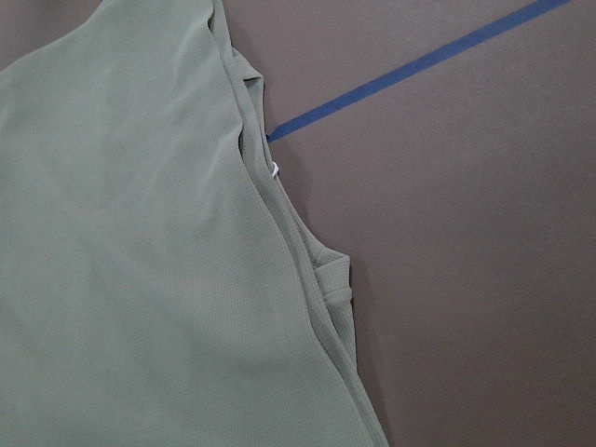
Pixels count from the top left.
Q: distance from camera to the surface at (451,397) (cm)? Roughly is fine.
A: 22 centimeters
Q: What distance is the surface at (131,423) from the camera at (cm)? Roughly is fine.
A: 29 centimeters
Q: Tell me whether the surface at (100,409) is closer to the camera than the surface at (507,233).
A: no
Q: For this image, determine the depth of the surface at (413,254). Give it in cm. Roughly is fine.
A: 25 centimeters
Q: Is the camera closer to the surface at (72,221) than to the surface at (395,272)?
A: no
